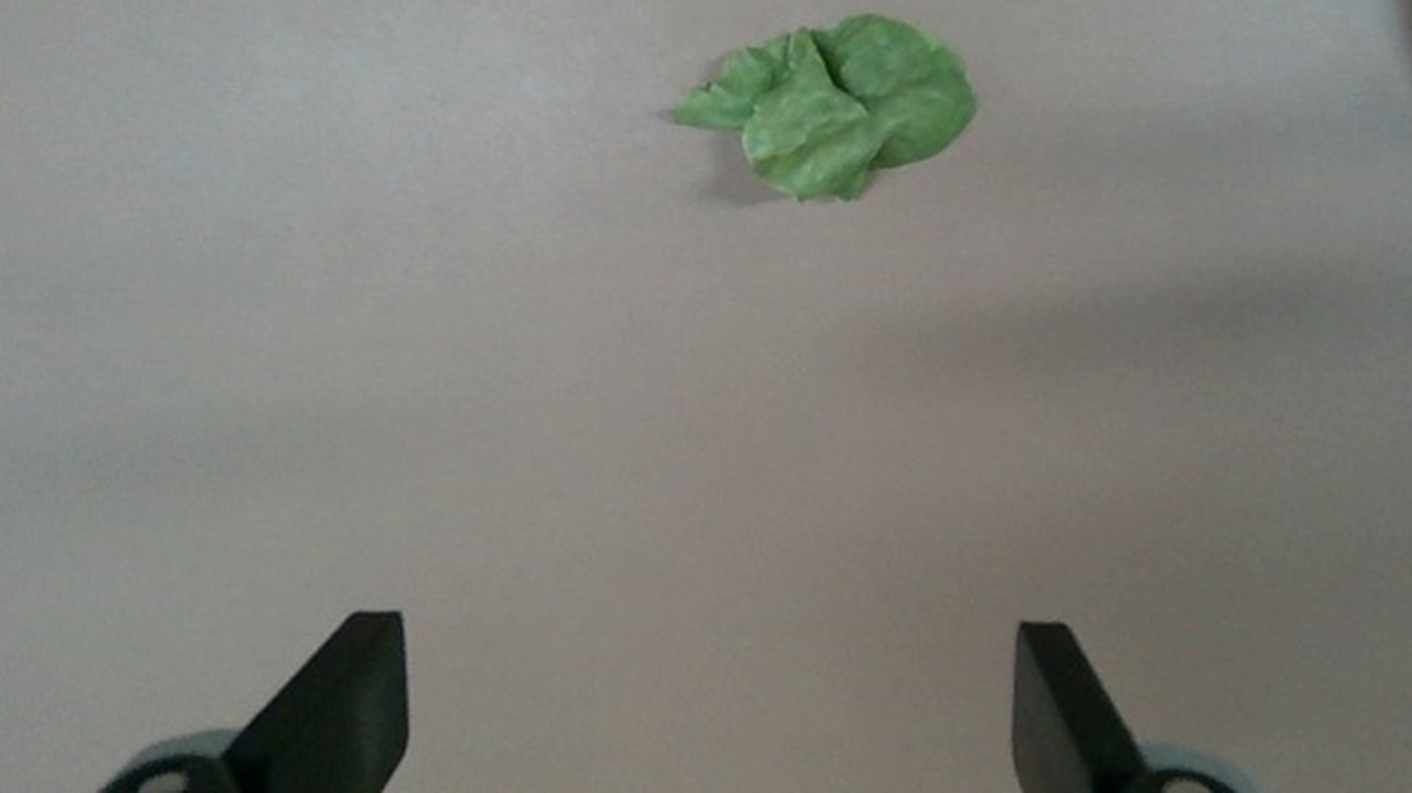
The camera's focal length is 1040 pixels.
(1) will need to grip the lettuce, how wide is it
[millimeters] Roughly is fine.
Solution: Close to 105 mm.
